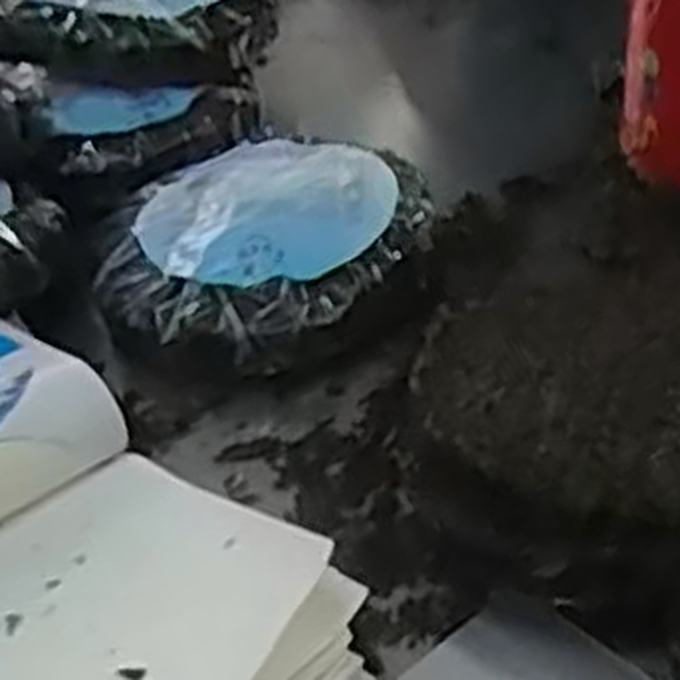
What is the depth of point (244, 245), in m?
0.739
